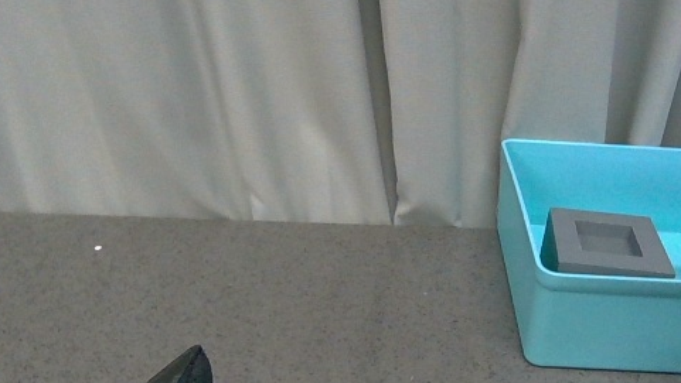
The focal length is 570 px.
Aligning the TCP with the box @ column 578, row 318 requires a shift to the right.
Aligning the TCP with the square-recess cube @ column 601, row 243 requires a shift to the right.
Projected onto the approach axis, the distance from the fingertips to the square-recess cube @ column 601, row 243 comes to thirty-five centimetres.
